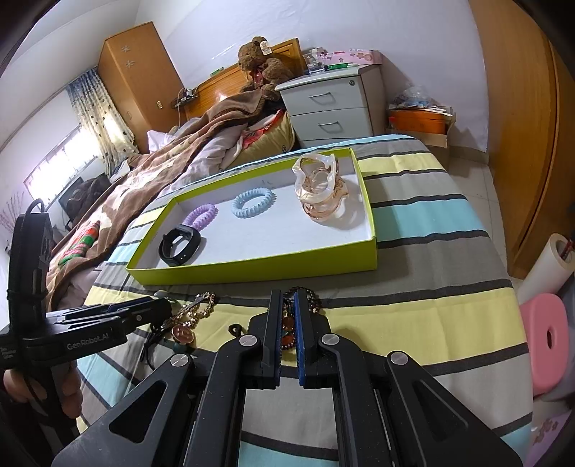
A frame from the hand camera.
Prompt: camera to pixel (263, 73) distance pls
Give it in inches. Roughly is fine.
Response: It's 35 in away.

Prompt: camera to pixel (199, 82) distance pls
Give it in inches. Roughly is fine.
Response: It's 63 in away.

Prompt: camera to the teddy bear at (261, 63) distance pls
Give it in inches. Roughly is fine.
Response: It's 36 in away.

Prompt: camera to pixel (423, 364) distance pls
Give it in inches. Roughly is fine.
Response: It's 4 in away.

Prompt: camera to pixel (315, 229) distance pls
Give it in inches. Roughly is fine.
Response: It's 8 in away.

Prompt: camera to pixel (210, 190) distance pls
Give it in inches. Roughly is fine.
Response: It's 12 in away.

